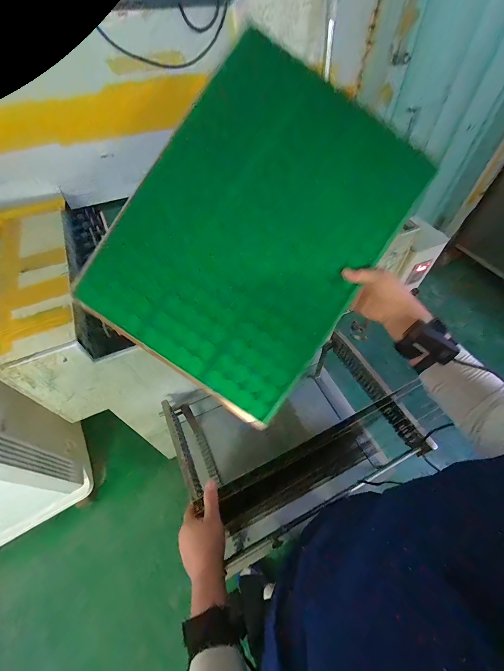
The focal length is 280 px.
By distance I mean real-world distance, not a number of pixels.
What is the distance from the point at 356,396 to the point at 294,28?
1.24m

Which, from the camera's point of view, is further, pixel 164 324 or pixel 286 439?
pixel 286 439

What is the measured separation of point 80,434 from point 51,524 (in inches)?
14.67

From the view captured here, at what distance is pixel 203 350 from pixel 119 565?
4.421ft

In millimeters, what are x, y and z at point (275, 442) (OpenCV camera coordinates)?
(84, 373, 968)

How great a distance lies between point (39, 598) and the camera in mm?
1120

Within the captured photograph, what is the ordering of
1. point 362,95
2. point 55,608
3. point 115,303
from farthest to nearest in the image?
point 362,95 → point 55,608 → point 115,303

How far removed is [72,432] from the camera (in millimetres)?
1303

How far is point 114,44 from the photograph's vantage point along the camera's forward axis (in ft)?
2.34

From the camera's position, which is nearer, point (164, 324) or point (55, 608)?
point (164, 324)

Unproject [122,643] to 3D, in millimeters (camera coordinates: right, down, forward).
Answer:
(-512, 1213, 1095)

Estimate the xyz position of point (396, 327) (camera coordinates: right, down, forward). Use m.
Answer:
(0.240, -0.014, 0.463)

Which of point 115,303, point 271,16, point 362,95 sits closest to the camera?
point 115,303

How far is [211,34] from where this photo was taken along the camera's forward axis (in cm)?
70.6

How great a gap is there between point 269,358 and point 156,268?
0.806 ft

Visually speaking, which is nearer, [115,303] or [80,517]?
[115,303]

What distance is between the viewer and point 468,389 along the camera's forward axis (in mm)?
401

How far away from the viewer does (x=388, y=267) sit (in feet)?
2.68

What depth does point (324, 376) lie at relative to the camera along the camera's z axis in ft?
3.63

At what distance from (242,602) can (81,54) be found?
1.22m

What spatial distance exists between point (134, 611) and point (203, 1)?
2.04 m

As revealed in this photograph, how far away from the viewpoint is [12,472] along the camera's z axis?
2.821 feet

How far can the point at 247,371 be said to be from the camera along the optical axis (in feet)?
1.57
